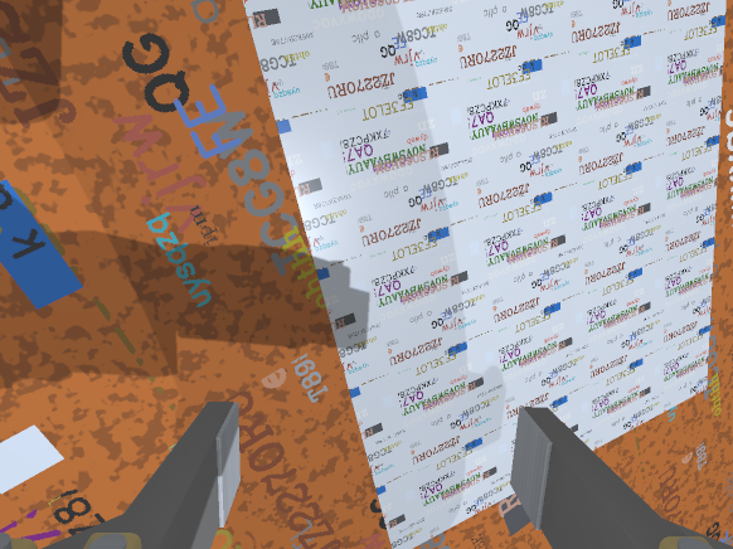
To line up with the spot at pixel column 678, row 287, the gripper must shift right.
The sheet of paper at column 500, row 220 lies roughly 11.8 cm from the fingertips.
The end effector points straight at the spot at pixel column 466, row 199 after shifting 4.0 cm to the right and 5.7 cm up.
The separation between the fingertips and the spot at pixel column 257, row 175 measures 9.4 cm.
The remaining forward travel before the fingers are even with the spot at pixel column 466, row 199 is 8.6 cm.
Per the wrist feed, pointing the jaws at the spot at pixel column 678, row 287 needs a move up.
